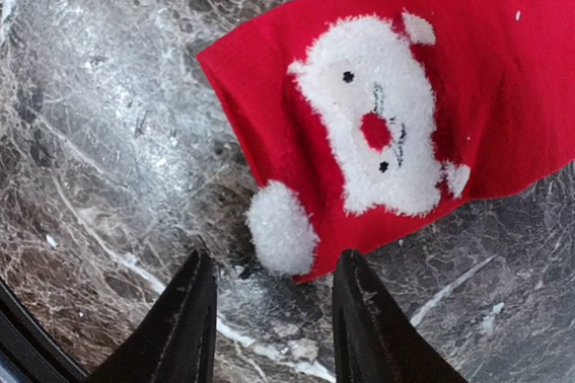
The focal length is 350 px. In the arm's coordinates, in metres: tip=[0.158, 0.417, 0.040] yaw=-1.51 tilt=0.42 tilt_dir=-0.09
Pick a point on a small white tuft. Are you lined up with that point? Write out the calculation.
Small white tuft: pixel (286, 239)
Going straight down, the gripper lands at: (276, 258)
Error right in the image ≈ 0.003 m
Error up in the image ≈ 0.005 m
Image right, in the arm's axes = (cos(yaw), sin(yaw)) = (cos(-1.51), sin(-1.51)) = (0.061, -0.998)
Image up, in the arm's axes = (-sin(yaw), cos(yaw)) = (0.998, 0.061)
Move = error right × image right + error up × image up = 0.003 × (0.061, -0.998) + 0.005 × (0.998, 0.061) = (0.005, -0.003) m
Goal = tip + move = (0.158, 0.417) + (0.005, -0.003) = (0.163, 0.414) m
Distance to move = √(0.005² + (-0.003)²) = 0.006 m
Lined up (within 0.02 m)? 0.006 < 0.02, so yes
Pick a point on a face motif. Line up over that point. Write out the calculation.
Face motif: pixel (360, 77)
Going straight down, the gripper lands at: (276, 258)
Error right in the image ≈ 0.025 m
Error up in the image ≈ 0.045 m
Image right, in the arm's axes = (cos(yaw), sin(yaw)) = (cos(-1.51), sin(-1.51)) = (0.061, -0.998)
Image up, in the arm's axes = (-sin(yaw), cos(yaw)) = (0.998, 0.061)
Move = error right × image right + error up × image up = 0.025 × (0.061, -0.998) + 0.045 × (0.998, 0.061) = (0.046, -0.022) m
Goal = tip + move = (0.158, 0.417) + (0.046, -0.022) = (0.204, 0.395) m
Distance to move = √(0.046² + (-0.022)²) = 0.051 m
Already lined up (within 0.02 m)? 0.051 ≥ 0.02, so no
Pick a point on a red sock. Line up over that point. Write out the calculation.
Red sock: pixel (412, 90)
Going straight down, the gripper lands at: (276, 258)
Error right in the image ≈ 0.040 m
Error up in the image ≈ 0.041 m
Image right, in the arm's axes = (cos(yaw), sin(yaw)) = (cos(-1.51), sin(-1.51)) = (0.061, -0.998)
Image up, in the arm's axes = (-sin(yaw), cos(yaw)) = (0.998, 0.061)
Move = error right × image right + error up × image up = 0.040 × (0.061, -0.998) + 0.041 × (0.998, 0.061) = (0.043, -0.037) m
Goal = tip + move = (0.158, 0.417) + (0.043, -0.037) = (0.201, 0.380) m
Distance to move = √(0.043² + (-0.037)²) = 0.057 m
Already lined up (within 0.02 m)? 0.057 ≥ 0.02, so no
